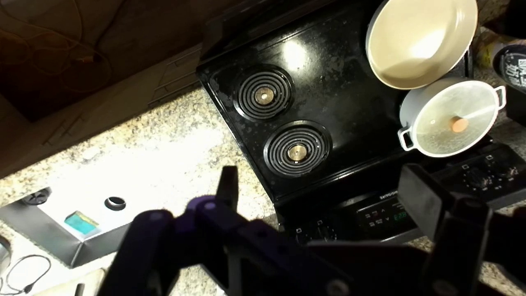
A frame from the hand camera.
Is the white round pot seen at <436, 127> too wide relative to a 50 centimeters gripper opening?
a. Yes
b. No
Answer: b. No
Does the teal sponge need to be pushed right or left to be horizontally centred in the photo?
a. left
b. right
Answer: b. right
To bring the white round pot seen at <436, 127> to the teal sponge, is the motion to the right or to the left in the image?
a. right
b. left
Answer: b. left
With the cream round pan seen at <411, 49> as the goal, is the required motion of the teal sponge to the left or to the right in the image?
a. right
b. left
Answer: a. right
